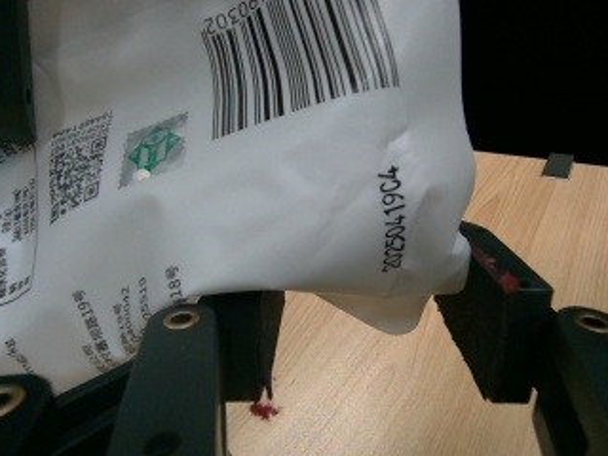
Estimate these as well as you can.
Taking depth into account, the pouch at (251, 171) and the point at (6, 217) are 5 centimeters apart.
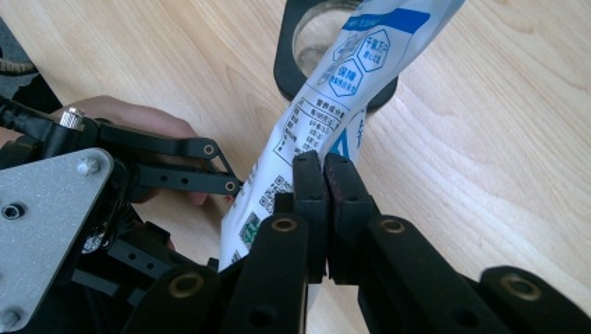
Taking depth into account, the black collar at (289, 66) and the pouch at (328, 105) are 8 centimeters apart.
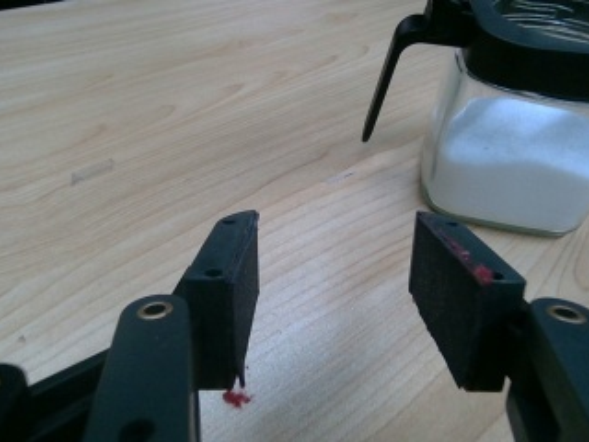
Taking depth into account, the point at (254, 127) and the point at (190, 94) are 6 centimeters apart.
